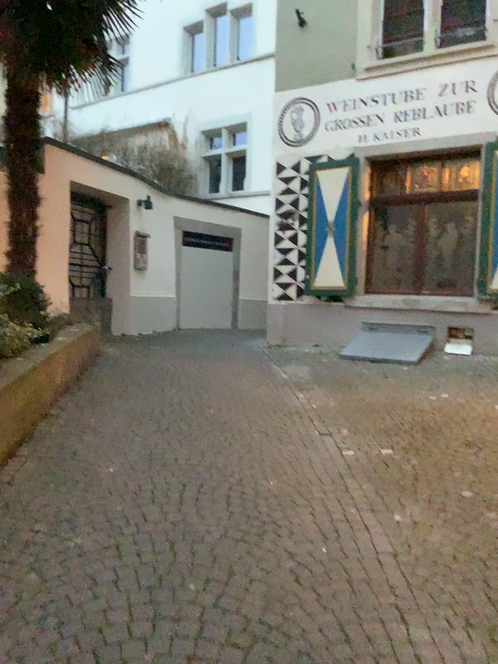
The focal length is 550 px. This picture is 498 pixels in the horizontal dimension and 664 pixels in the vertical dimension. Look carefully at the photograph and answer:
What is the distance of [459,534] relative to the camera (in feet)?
8.69

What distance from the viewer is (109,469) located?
124 inches

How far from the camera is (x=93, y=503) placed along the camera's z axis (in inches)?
107

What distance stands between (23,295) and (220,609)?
11.1 feet

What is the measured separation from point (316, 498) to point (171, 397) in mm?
2224

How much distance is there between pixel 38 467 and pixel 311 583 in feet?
5.60

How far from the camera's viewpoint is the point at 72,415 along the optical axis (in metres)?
4.13

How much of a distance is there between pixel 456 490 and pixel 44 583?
2.26 meters

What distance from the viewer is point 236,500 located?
2.88m

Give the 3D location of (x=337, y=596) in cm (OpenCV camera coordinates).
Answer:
(34, 105, 212)

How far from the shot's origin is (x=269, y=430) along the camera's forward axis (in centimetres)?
416

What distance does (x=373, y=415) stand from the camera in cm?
470

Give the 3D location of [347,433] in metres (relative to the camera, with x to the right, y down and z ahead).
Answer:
(0.76, 0.83, 4.20)

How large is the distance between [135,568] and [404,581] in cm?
110

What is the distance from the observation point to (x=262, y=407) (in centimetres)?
482

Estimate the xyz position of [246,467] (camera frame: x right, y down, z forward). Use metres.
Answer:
(-0.01, 0.87, 3.36)

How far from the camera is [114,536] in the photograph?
240 cm
